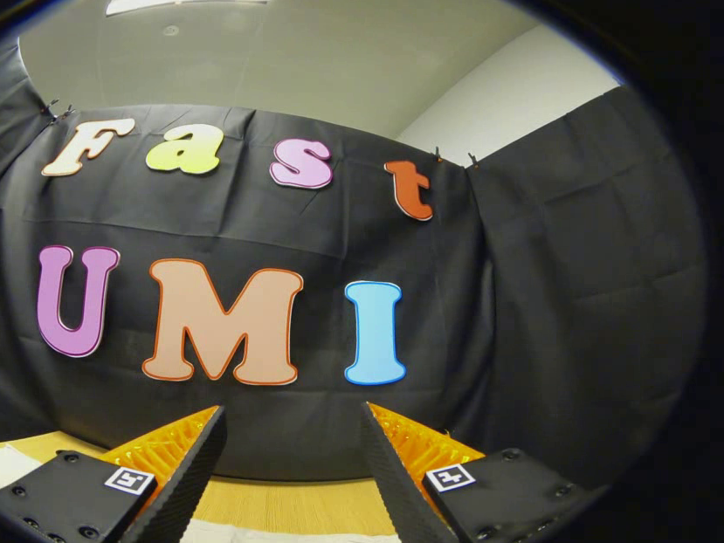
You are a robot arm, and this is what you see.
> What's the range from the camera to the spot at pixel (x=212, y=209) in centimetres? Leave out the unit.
63.4
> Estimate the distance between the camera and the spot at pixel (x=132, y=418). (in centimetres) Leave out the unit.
40.9
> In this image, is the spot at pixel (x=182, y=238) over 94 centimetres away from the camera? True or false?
false
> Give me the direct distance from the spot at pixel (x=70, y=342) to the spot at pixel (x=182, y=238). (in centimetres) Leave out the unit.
42.9
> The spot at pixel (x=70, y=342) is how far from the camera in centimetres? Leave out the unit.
36.8
